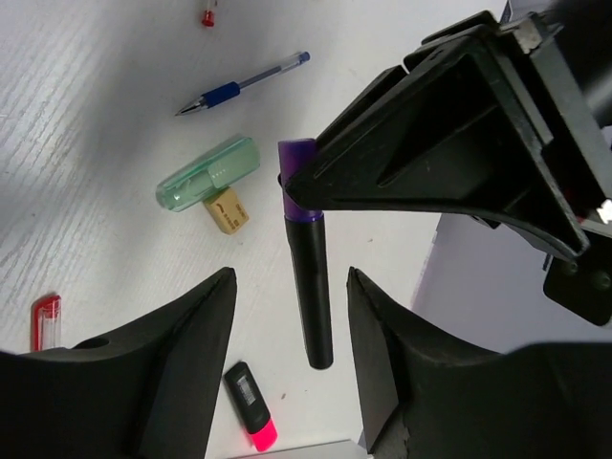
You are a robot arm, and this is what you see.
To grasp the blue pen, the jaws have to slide left.
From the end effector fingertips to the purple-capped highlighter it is 2 cm.
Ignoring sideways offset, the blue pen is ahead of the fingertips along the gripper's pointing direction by 17 cm.
